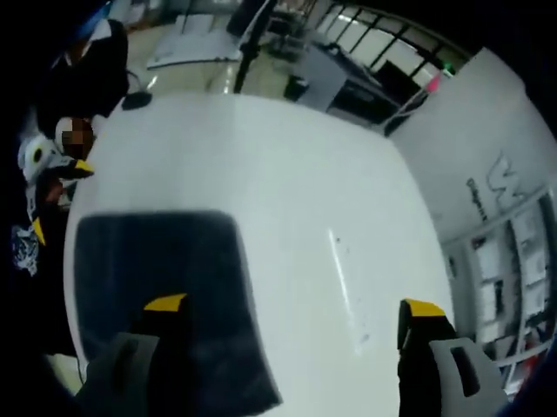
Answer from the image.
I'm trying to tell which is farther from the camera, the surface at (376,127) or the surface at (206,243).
The surface at (376,127).

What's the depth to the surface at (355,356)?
Approximately 28.3 cm.

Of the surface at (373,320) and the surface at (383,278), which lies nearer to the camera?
The surface at (373,320).

